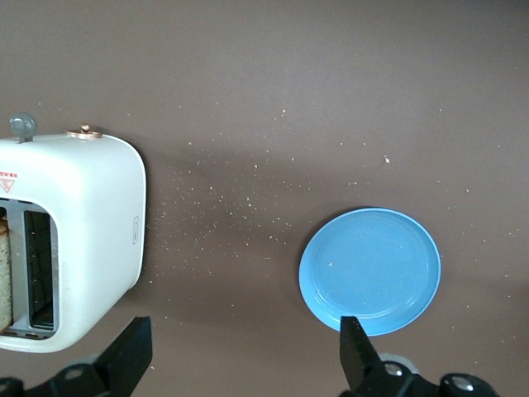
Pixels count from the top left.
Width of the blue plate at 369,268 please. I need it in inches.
7.8
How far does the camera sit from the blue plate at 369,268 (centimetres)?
46.7
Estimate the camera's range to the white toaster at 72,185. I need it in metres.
0.294
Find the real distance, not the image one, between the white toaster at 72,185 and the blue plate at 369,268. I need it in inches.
15.3
